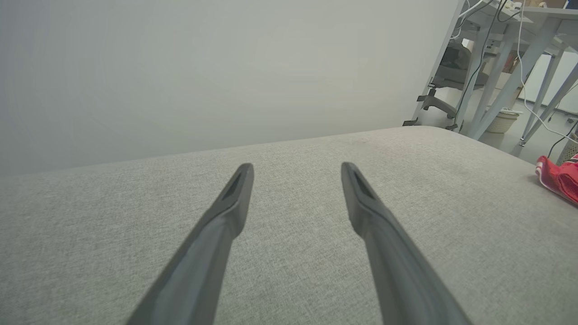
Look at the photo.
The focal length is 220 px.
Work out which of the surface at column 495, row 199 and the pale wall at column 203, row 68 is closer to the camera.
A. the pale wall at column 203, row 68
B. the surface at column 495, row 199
B
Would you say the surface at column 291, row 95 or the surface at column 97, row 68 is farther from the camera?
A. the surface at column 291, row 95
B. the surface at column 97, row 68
A
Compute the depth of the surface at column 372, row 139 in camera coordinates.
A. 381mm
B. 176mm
A
